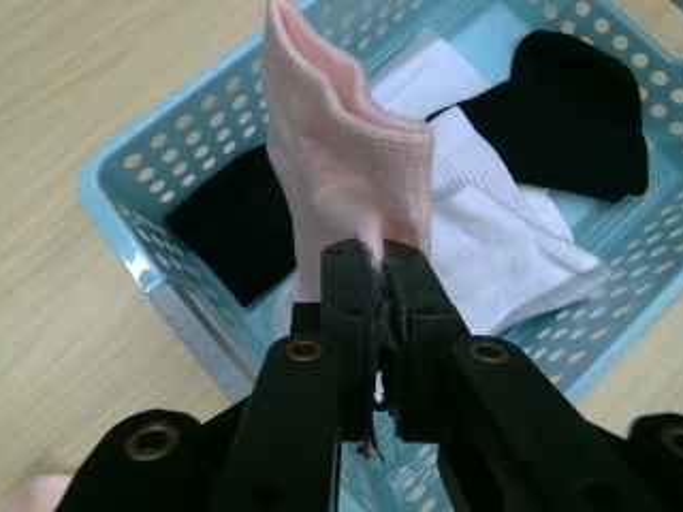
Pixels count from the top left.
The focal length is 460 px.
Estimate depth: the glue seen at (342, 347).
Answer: no glue visible
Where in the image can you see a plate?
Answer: no plate visible
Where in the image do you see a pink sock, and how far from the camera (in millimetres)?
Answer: (344, 165), 124 millimeters
